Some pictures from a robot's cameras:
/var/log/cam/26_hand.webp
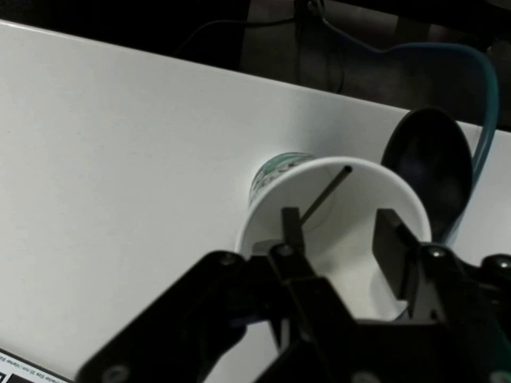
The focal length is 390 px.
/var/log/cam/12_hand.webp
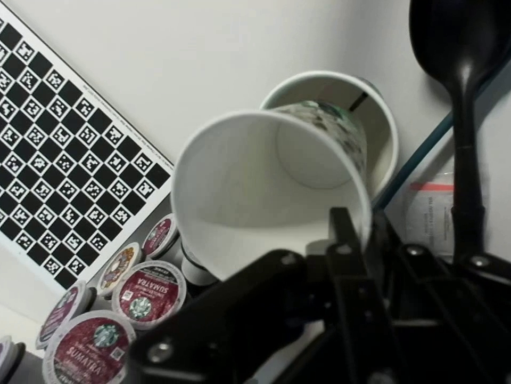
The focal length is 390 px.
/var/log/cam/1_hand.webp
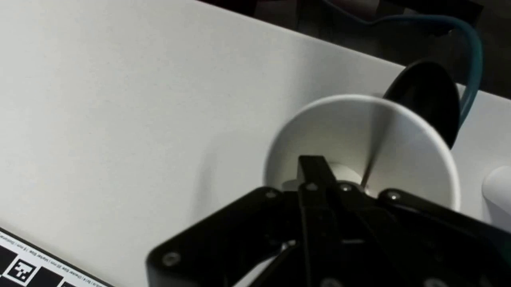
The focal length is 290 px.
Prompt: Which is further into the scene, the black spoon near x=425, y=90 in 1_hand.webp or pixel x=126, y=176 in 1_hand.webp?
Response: pixel x=126, y=176 in 1_hand.webp

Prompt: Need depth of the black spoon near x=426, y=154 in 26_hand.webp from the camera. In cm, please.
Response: 23.6 cm

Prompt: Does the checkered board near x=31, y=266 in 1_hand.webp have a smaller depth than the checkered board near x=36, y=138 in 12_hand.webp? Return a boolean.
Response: true

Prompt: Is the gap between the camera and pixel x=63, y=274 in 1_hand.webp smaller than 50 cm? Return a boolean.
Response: true

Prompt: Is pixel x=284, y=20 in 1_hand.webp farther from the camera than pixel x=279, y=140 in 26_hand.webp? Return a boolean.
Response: true

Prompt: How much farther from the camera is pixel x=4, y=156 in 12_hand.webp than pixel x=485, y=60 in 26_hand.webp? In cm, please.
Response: 12.0 cm

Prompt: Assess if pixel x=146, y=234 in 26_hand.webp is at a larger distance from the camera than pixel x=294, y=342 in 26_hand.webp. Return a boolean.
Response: true

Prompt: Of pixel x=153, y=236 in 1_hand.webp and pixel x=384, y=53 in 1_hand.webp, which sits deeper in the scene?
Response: pixel x=384, y=53 in 1_hand.webp

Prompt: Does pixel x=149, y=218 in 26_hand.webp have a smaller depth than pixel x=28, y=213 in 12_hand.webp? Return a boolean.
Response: true

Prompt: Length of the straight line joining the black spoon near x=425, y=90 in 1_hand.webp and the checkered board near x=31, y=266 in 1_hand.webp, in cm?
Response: 33.2 cm

